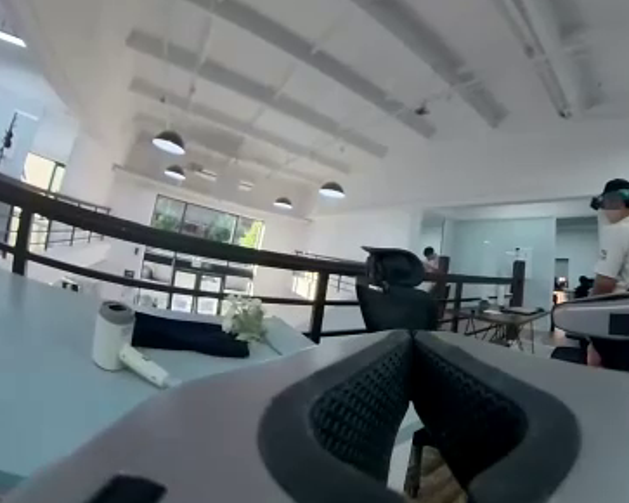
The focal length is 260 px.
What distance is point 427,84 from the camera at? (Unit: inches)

121.6 inches

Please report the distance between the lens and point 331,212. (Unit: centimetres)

688.8 centimetres

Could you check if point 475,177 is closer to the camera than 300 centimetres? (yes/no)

no

